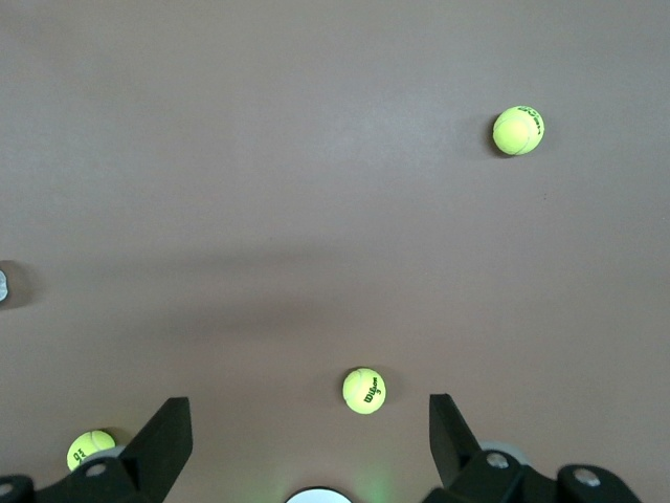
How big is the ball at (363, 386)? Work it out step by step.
True span: about 6.9 cm
Edges: (363, 368), (363, 414)
Span in the image = 414 - 368 = 46 px
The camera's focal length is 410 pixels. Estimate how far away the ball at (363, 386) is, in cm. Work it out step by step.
Distance from the camera = focal length * true span / span in the image = 410 * 6.9 / 46 = 61.5 cm
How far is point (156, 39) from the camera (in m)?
0.586
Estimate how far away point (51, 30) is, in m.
0.584
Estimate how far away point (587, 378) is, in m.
0.678
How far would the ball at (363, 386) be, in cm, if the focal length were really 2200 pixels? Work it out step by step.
Distance from the camera = focal length * true span / span in the image = 2200 * 6.9 / 46 = 330.0 cm
